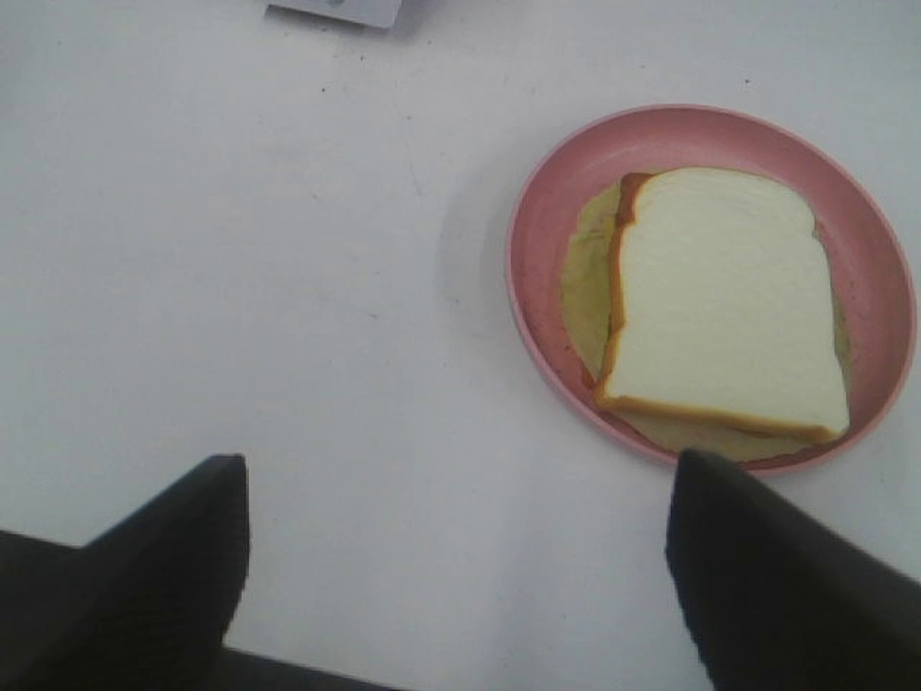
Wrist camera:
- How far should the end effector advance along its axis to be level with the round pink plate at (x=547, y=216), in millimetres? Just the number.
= 279
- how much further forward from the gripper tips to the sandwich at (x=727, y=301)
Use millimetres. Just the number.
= 211
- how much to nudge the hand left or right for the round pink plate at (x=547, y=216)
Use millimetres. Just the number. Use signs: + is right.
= +53
